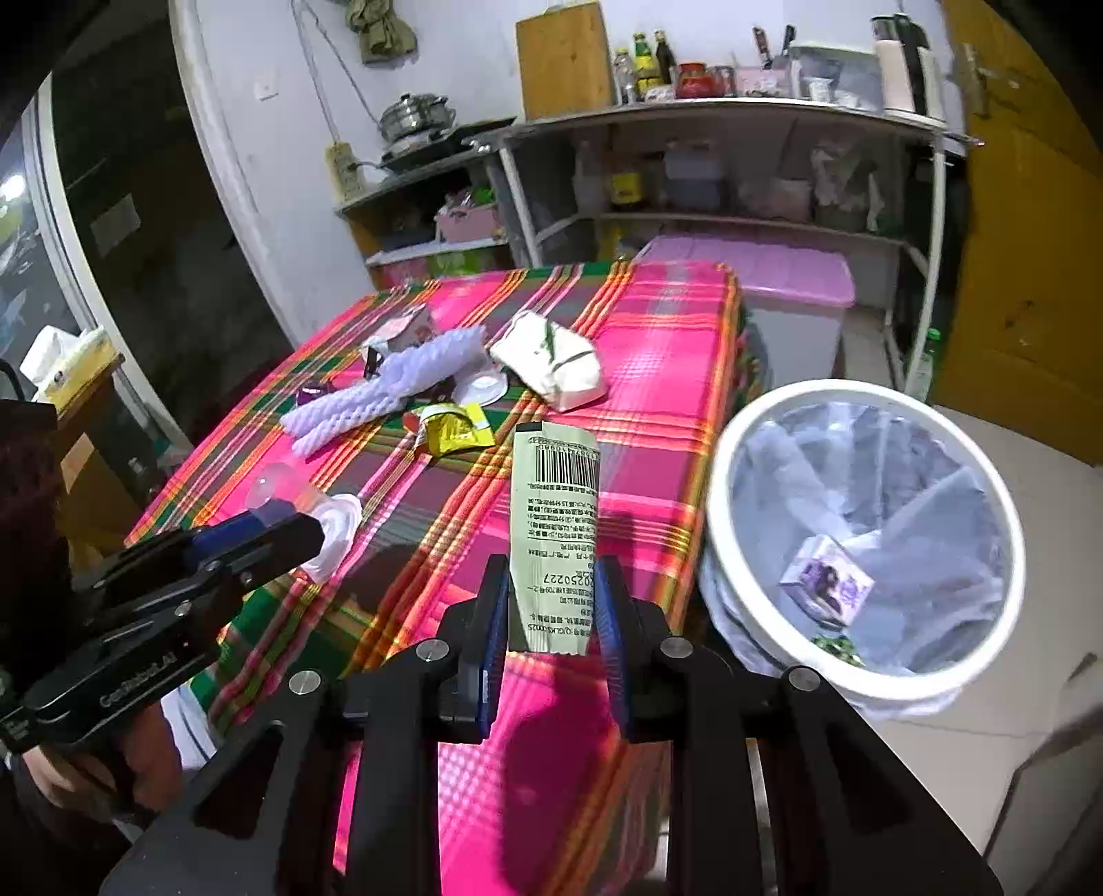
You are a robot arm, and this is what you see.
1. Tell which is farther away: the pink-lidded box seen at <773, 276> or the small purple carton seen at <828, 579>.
pink-lidded box
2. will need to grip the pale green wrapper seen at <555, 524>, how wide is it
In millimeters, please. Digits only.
26
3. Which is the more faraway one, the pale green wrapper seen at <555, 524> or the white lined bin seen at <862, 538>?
white lined bin
